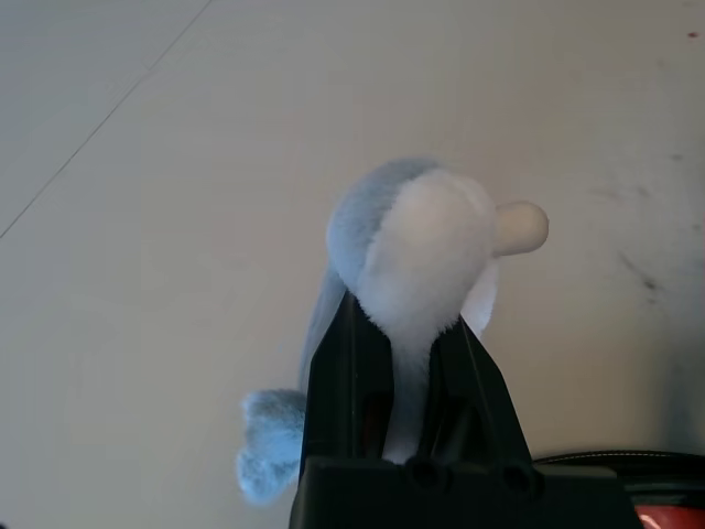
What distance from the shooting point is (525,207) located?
0.649ft

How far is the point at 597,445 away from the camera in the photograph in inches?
5.77

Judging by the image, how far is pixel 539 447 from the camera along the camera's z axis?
0.494ft

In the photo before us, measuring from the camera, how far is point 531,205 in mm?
199

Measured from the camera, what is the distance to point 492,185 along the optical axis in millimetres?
211

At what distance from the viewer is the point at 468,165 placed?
0.727 feet

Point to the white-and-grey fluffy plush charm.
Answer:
[431,248]

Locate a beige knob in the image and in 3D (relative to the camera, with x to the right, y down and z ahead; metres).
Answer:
(521,227), at (0.075, -0.018, 0.192)
